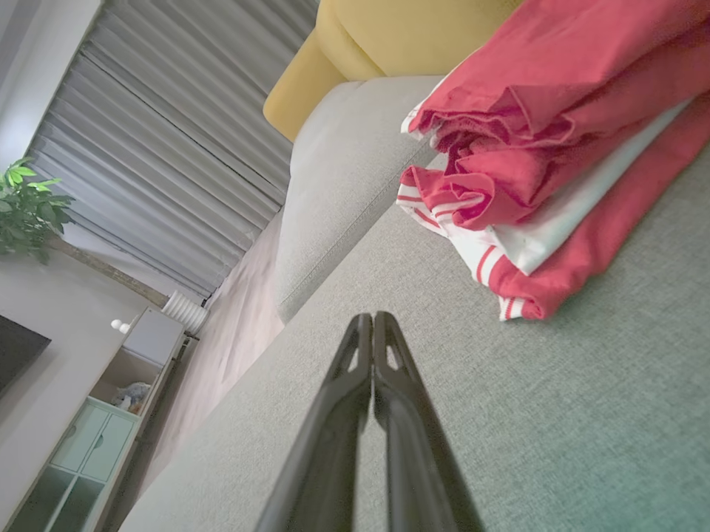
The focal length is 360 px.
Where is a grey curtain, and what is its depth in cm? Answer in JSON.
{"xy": [155, 148], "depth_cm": 330.4}
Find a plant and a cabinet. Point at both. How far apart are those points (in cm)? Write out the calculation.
Plant: pixel (11, 207), depth ~ 257.0 cm
Cabinet: pixel (111, 414), depth ~ 210.8 cm
Offset across the image ~ 174.1 cm
Depth offset = 257.0 - 210.8 = 46.2 cm
Total distance = sqrt(offset across the image**2 + depth offset**2) = sqrt(174.1**2 + 46.2**2) = 180.1 cm
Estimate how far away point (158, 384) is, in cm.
253.4
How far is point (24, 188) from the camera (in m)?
2.682
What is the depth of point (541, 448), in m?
0.139
